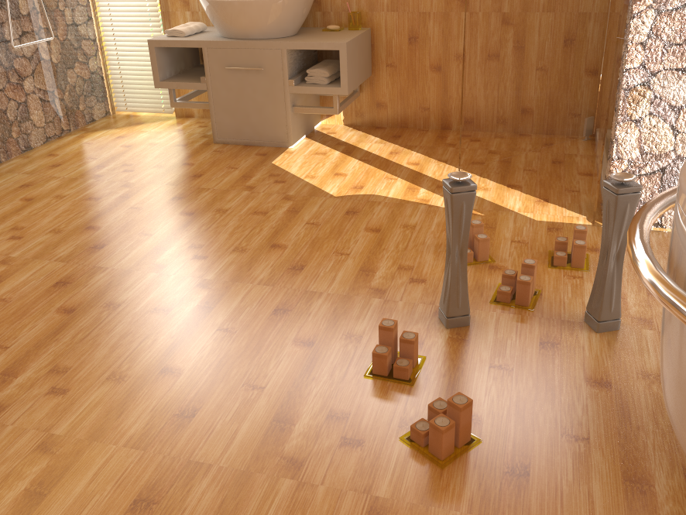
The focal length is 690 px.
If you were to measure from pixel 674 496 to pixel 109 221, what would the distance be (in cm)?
235

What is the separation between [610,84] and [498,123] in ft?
2.81

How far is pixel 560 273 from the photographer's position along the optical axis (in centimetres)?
238

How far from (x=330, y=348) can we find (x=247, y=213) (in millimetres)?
1119

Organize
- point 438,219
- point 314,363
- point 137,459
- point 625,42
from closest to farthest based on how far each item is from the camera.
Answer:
point 137,459 → point 314,363 → point 625,42 → point 438,219

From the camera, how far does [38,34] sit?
3.84m

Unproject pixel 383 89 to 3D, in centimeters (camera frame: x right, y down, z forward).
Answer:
(24, -98, 400)

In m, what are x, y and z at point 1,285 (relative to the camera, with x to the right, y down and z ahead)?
(-1.21, 0.10, 2.45)

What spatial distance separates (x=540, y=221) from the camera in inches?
109

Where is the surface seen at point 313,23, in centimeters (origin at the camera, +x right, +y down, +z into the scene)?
(-17, -135, 395)

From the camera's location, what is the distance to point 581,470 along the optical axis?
1.55 metres

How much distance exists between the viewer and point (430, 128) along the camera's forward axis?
4021 mm

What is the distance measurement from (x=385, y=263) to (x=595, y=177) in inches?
39.0

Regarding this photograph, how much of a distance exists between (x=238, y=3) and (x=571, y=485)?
2.85 meters

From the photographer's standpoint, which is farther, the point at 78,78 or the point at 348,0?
the point at 78,78

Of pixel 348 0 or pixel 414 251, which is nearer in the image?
pixel 414 251

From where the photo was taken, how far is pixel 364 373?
191cm

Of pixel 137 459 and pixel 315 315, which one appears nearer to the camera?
pixel 137 459

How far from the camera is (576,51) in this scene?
11.3 feet

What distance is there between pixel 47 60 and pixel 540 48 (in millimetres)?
2728

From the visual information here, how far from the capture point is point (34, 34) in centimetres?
381

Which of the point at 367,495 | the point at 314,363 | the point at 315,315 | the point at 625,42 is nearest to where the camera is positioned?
the point at 367,495

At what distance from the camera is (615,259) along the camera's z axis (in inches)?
77.2
